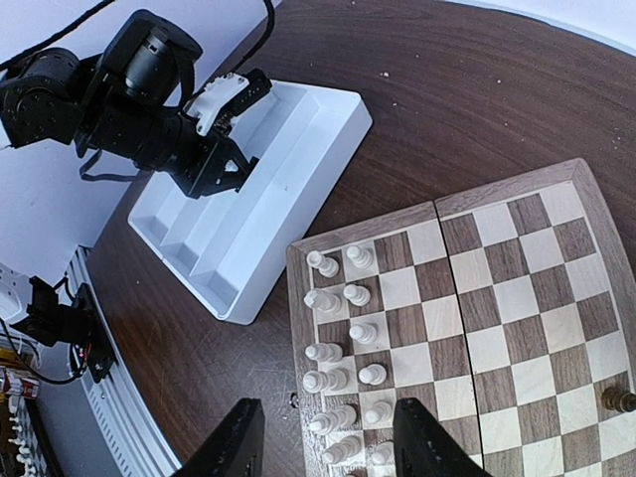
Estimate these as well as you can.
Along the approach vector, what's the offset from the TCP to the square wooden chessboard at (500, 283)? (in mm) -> 130 millimeters
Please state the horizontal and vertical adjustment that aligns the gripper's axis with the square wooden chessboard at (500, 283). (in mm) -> Right: 129 millimeters, down: 36 millimeters
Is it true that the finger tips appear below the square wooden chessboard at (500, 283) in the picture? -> Yes
